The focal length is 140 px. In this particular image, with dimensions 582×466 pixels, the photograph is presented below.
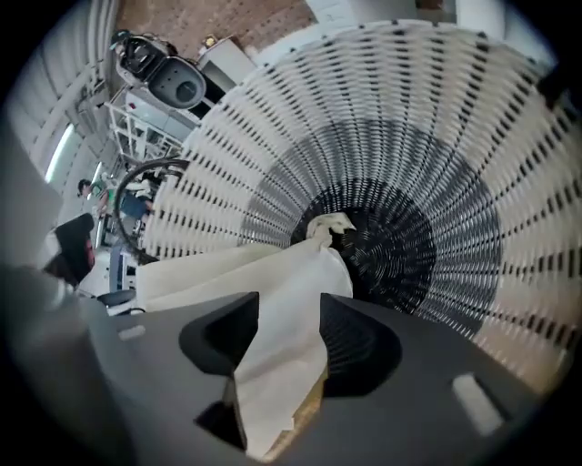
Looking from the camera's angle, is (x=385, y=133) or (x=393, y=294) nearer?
(x=385, y=133)

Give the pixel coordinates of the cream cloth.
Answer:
(274, 299)

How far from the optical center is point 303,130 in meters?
0.212

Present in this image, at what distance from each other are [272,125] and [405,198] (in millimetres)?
291

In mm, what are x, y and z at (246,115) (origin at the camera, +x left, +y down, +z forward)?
(63, -164, 165)

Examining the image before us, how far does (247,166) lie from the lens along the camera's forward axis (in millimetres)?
216

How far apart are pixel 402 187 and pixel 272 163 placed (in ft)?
0.859

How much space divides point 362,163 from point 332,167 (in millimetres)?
66

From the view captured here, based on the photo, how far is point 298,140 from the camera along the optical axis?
225mm

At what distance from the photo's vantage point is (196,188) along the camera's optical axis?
0.551ft

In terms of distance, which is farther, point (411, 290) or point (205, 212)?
point (411, 290)

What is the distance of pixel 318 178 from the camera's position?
0.309 meters

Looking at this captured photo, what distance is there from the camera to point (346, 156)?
0.841 feet

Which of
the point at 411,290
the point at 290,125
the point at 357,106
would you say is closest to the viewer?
the point at 357,106

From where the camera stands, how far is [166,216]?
0.456ft

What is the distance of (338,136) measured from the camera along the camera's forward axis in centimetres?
22.0

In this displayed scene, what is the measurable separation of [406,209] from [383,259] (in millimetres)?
147

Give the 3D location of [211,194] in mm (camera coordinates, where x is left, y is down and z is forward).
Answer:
(118, -48, 188)
